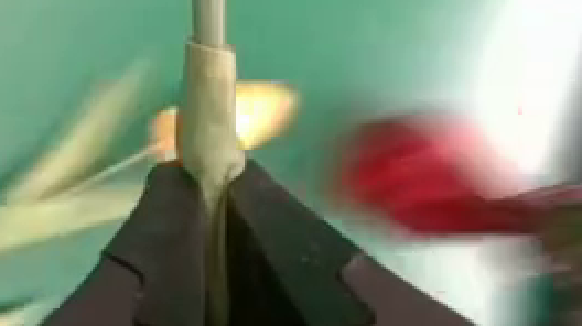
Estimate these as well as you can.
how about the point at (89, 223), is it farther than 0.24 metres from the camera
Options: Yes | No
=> Yes
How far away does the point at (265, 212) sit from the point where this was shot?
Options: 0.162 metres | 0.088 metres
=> 0.088 metres
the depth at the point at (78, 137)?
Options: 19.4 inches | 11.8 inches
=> 11.8 inches
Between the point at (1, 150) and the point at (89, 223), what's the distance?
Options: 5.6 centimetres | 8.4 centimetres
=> 5.6 centimetres
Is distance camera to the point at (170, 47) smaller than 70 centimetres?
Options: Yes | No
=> Yes
